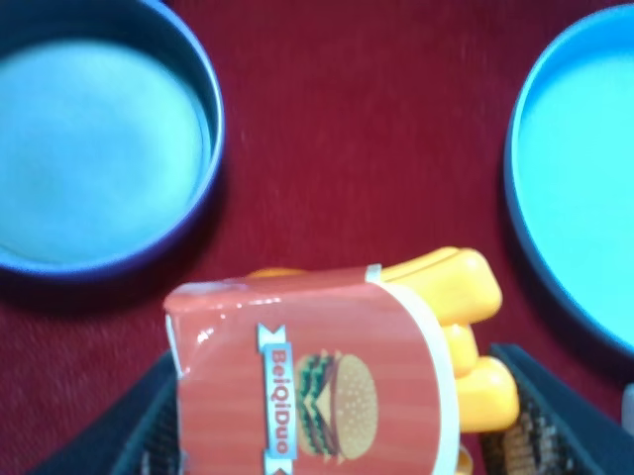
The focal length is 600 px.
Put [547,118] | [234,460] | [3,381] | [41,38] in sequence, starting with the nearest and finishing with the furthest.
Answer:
[234,460]
[3,381]
[41,38]
[547,118]

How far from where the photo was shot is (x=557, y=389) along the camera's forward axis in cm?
8.9

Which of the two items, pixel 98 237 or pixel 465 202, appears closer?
pixel 98 237

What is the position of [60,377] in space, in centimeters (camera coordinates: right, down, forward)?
(-12.0, 6.5, 28.3)

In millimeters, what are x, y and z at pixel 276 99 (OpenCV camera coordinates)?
(-24, -78, 337)

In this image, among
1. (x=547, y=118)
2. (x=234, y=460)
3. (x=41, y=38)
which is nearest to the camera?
(x=234, y=460)

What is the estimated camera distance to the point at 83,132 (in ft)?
1.026

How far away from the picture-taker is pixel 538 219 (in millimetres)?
344

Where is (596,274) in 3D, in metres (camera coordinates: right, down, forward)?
(0.156, 0.020, 0.343)

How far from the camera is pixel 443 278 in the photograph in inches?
3.92

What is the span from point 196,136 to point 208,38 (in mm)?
60

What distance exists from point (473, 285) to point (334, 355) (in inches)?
1.02

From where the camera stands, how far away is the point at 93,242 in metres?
0.298

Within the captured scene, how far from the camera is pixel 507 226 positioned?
0.346 m

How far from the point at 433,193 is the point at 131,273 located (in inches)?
6.64

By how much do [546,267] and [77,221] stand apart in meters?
0.237

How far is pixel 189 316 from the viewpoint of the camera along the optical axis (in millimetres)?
96

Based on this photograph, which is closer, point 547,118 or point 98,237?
point 98,237

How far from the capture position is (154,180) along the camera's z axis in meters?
0.312

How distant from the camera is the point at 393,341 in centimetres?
9.1

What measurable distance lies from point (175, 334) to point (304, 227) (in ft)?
0.751

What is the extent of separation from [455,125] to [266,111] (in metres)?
0.110

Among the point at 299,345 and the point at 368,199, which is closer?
the point at 299,345
